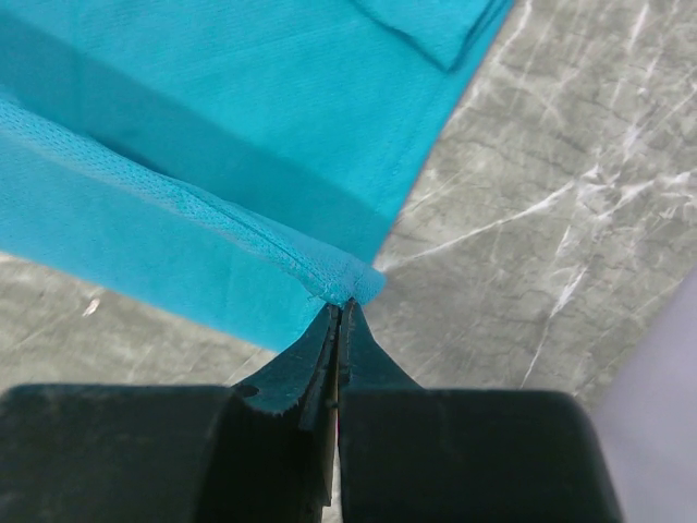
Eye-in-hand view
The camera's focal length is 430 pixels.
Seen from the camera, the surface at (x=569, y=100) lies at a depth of 20.8 centimetres.
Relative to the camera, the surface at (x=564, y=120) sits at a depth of 20.9 centimetres.
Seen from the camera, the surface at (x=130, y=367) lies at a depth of 20.1 centimetres.
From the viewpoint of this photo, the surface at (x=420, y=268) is 21.3 centimetres away.
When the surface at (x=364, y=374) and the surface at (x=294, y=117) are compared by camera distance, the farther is the surface at (x=294, y=117).
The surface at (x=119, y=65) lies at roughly 17.2 centimetres from the camera.
